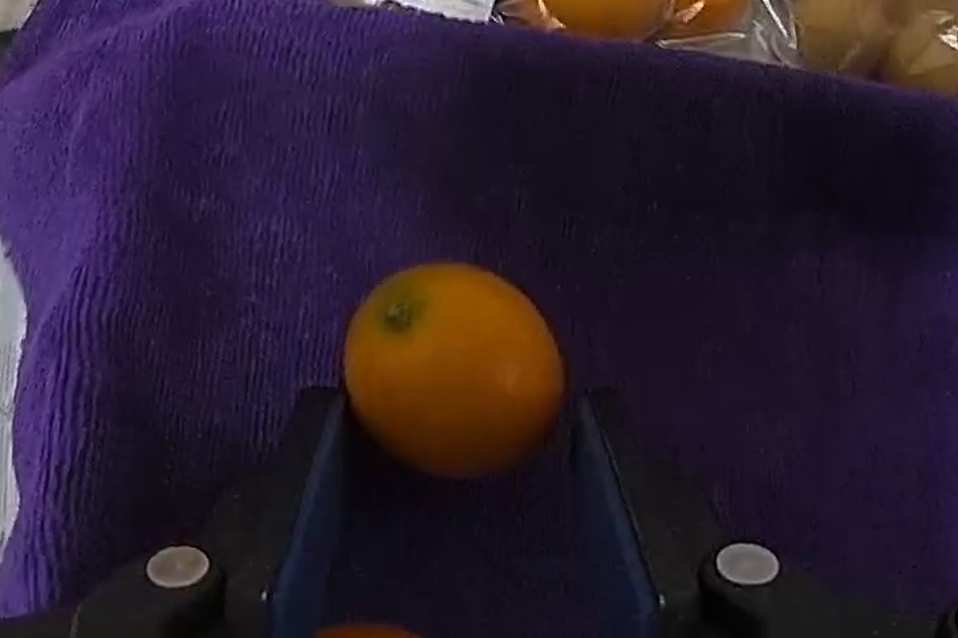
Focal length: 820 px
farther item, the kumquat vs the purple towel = purple towel
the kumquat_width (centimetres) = 3.0
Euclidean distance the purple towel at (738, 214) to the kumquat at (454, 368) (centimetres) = 7.4
